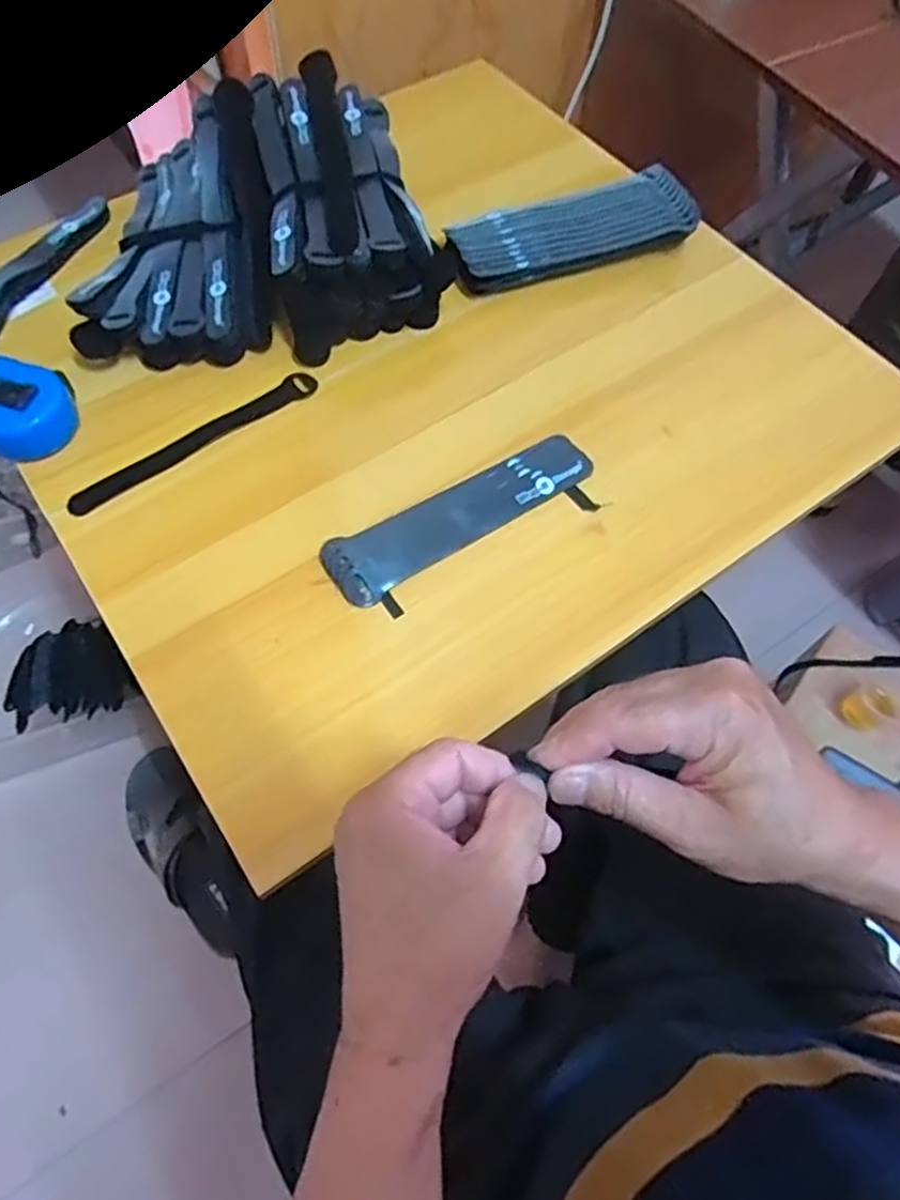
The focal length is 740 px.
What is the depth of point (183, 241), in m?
0.536
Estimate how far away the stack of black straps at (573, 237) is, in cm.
62.2
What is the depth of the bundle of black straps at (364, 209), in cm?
59.6
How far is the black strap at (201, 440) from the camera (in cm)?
54.0
